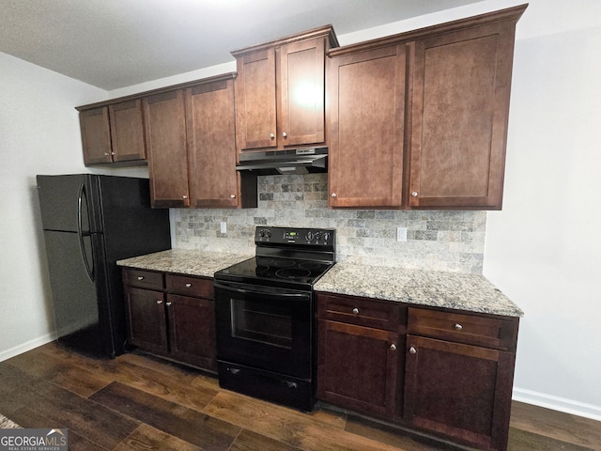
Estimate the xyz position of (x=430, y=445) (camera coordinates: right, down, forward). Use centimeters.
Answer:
(77, 130, 153)

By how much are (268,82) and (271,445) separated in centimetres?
240

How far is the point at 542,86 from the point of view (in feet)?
5.36

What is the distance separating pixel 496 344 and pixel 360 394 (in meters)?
0.83

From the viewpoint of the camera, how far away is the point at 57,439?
158cm

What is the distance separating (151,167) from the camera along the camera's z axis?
2.45m

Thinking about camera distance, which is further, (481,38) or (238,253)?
(238,253)

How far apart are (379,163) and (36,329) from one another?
3.60 metres

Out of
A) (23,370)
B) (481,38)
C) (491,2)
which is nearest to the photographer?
(481,38)

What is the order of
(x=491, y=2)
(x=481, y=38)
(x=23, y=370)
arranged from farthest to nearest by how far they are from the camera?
(x=23, y=370) > (x=491, y=2) > (x=481, y=38)

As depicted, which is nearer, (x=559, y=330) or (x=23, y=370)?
(x=559, y=330)

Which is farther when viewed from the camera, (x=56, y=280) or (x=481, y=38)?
(x=56, y=280)

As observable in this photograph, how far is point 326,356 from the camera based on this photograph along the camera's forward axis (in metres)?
1.69

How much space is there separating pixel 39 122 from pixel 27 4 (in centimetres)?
122

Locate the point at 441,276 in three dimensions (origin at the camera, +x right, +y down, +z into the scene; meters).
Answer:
(0.99, 0.36, 1.80)

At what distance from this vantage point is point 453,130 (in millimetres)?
1531

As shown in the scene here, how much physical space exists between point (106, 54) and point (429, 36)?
2.65 metres

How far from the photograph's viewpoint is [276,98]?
1.91 m

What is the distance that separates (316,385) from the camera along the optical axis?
1.74 m

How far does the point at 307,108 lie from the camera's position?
72.7 inches

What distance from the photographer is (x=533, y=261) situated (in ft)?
5.72

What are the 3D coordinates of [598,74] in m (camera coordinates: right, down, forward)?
(1.75, -0.89, 1.52)

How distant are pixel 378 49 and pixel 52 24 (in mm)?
2366
